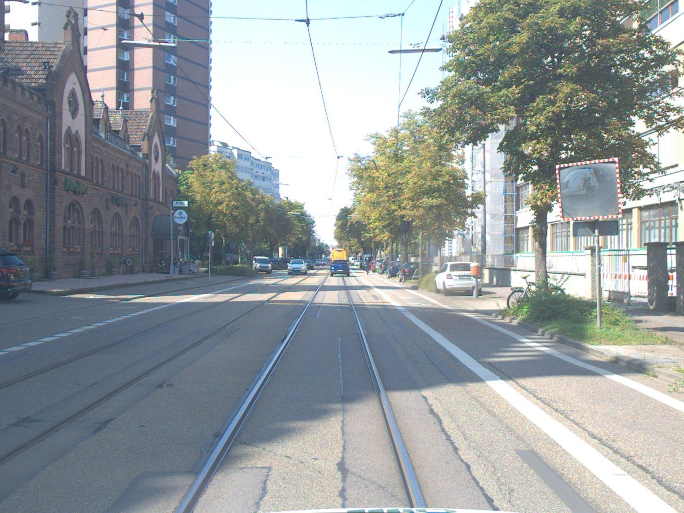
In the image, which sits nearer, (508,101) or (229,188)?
(508,101)

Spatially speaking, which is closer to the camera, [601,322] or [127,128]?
[601,322]

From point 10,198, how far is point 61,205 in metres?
4.42

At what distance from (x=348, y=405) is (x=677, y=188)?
1378 inches

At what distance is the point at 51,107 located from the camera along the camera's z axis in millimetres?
35059

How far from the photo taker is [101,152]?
4294 cm

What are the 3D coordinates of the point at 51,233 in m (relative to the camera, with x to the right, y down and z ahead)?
(-14.60, -1.11, 35.17)

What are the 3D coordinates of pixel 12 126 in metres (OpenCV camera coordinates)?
(-14.75, -5.56, 31.43)

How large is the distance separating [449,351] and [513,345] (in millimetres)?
1836

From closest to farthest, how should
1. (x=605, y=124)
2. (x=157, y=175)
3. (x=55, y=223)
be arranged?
(x=605, y=124), (x=55, y=223), (x=157, y=175)

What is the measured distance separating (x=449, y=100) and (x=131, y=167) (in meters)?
36.2

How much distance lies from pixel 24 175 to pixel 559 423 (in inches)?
1232

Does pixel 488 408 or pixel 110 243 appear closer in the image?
pixel 488 408

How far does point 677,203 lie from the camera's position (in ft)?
120

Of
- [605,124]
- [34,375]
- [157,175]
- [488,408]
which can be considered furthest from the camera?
[157,175]

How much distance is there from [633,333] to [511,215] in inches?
2331

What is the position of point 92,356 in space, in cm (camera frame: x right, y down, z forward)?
(-391, 150, 1101)

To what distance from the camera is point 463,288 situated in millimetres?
30471

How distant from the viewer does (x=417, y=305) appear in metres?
23.1

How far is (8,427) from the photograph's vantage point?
250 inches

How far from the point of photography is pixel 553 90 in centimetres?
1706

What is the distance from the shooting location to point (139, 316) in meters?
18.5

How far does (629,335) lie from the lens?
13110 millimetres
